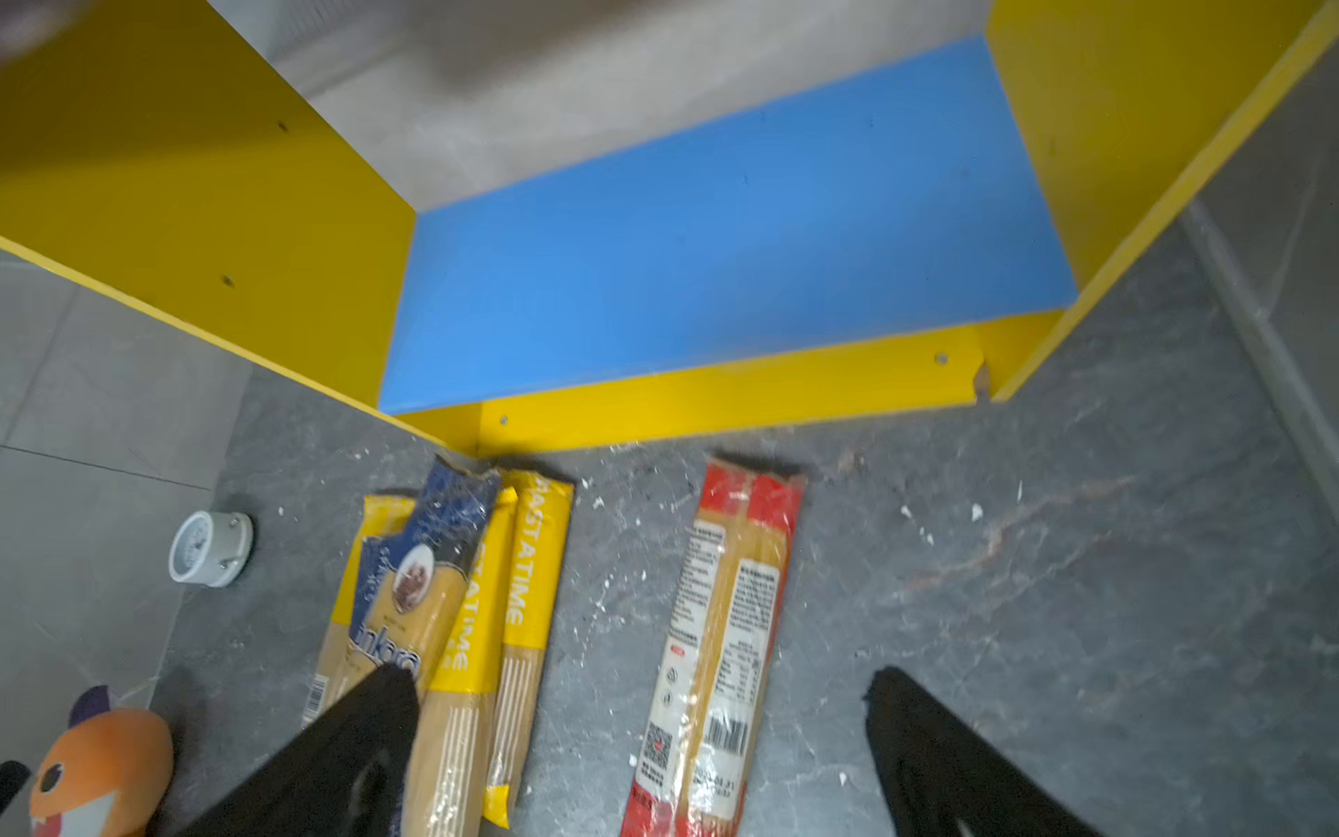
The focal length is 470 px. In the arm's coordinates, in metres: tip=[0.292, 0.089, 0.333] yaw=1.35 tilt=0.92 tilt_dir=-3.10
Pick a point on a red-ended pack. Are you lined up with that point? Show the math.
Red-ended pack: pixel (690, 782)
Spot straight below the gripper: (764, 649)
Offset right in the image ≈ -0.060 m
Offset up in the image ≈ -0.080 m
Image right, in the arm's axes = (cos(yaw), sin(yaw)) = (cos(1.35), sin(1.35)) = (0.219, 0.976)
Image up, in the arm's axes = (-sin(yaw), cos(yaw)) = (-0.976, 0.219)
Move = offset right · image right + offset up · image up = -0.060 · (0.219, 0.976) + (-0.080) · (-0.976, 0.219) = (0.065, -0.076) m
New position = tip + move = (0.292, 0.089) + (0.065, -0.076) = (0.357, 0.013) m
Distance to move = √(0.065² + (-0.076)²) = 0.100 m
Lined up (within 0.02 m)? 0.100 ≥ 0.02, so no
